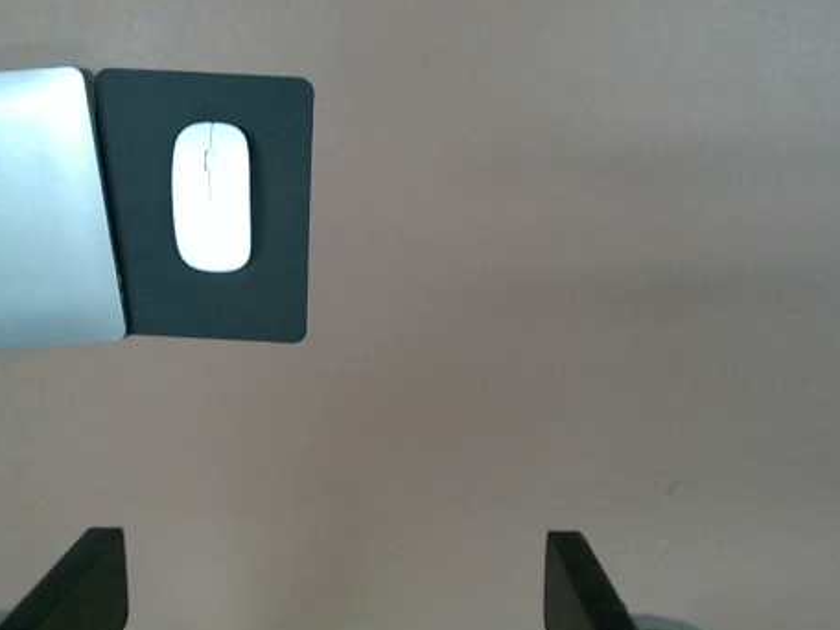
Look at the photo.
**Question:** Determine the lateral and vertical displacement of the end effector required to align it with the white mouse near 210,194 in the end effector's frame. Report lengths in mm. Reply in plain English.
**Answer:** To center the white mouse near 210,194 on the tool axis, the gripper moves 118mm left and 107mm up.

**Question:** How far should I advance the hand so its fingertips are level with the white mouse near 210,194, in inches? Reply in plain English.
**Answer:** Ignoring sideways offset, the white mouse near 210,194 is ahead of the fingertips along the gripper's axis by 15.3in.

